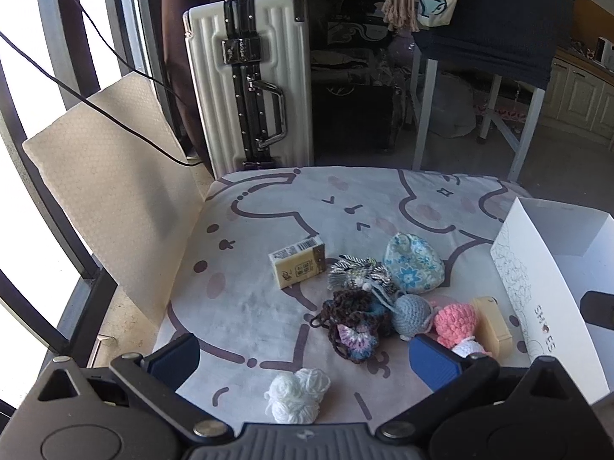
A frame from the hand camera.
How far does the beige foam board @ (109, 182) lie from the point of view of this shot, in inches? Roughly 14.1 in
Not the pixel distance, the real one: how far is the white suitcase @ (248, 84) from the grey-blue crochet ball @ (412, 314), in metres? Roughly 0.494 m
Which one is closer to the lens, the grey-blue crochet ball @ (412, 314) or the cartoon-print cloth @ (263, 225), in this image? The grey-blue crochet ball
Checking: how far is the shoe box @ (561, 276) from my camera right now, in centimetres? Roughly 28.7 cm
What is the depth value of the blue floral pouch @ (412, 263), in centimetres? Roughly 43.1 cm
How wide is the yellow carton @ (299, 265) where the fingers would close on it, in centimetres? Roughly 7.5 cm
